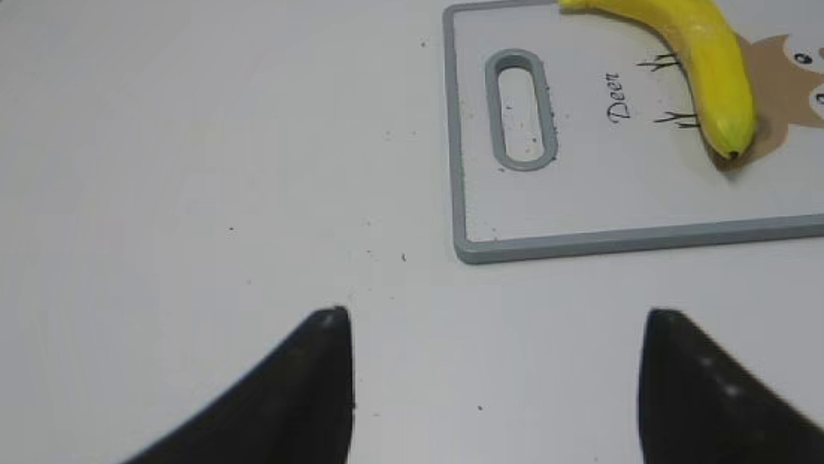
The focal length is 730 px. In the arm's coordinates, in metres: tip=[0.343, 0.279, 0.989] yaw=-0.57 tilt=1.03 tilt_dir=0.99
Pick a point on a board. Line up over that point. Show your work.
Board: at (657, 237)
Spot straight below the gripper: below the picture
Gap right in the picture ≈ 0.098 m
Gap up in the picture ≈ 0.175 m
Picture right, in the arm's axes = (cos(yaw), sin(yaw)) = (cos(-0.57), sin(-0.57)) = (0.842, -0.540)
Picture up, in the arm's axes = (-sin(yaw), cos(yaw)) = (0.540, 0.842)
Move = gap right × picture right + gap up × picture up = 0.098 × (0.842, -0.540) + 0.175 × (0.540, 0.842) = (0.177, 0.094) m
Goal = tip + move = (0.343, 0.279) + (0.177, 0.094) = (0.520, 0.373) m
Length of the move = √(0.177² + 0.094²) = 0.200 m
Lined up before moving (within 0.02 m)? 0.200 ≥ 0.02, so no
